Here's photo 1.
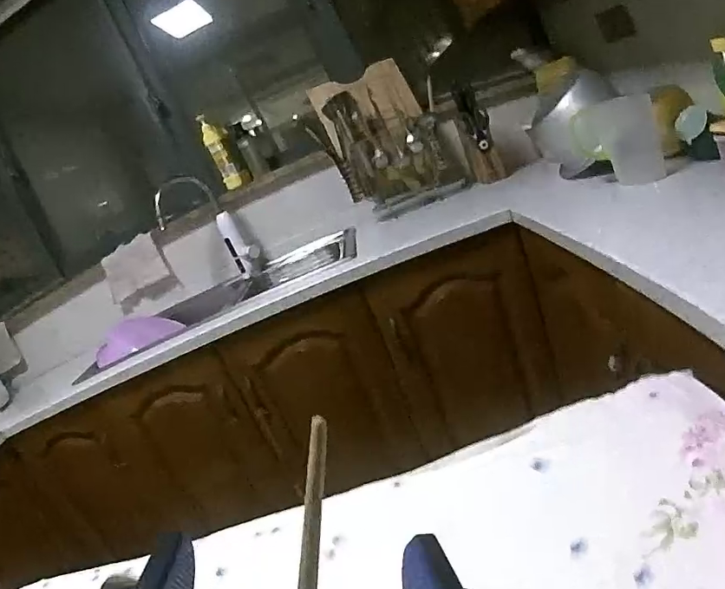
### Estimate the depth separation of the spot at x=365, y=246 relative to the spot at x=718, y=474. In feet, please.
3.2 feet.

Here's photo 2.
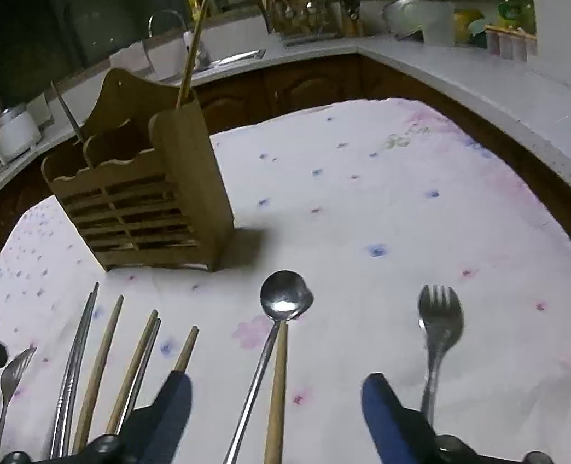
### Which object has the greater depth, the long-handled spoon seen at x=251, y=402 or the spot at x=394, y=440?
I think the long-handled spoon seen at x=251, y=402.

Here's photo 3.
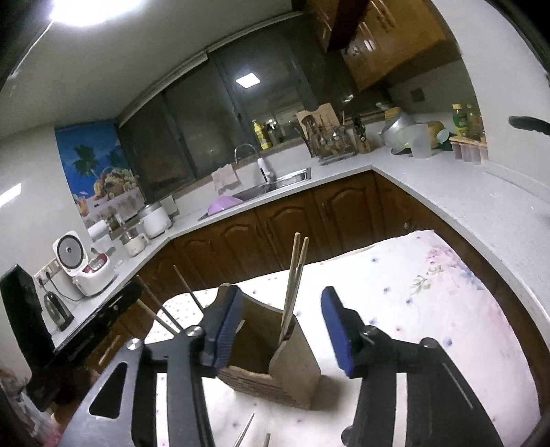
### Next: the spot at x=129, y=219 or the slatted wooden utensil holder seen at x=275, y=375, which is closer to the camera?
The slatted wooden utensil holder seen at x=275, y=375, by the look of it.

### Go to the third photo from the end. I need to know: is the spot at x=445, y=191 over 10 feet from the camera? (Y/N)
N

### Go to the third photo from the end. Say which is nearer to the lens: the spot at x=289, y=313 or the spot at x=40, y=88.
The spot at x=289, y=313 is nearer.

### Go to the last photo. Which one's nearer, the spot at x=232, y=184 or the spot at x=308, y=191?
The spot at x=308, y=191 sits closer.

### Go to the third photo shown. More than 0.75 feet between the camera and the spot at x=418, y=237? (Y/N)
Y

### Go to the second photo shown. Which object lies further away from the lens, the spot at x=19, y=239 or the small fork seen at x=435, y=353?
The spot at x=19, y=239 is further away.

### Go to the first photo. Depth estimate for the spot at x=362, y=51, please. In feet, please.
5.5 feet from the camera.

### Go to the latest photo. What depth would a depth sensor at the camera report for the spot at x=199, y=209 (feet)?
It's about 6.0 feet away.

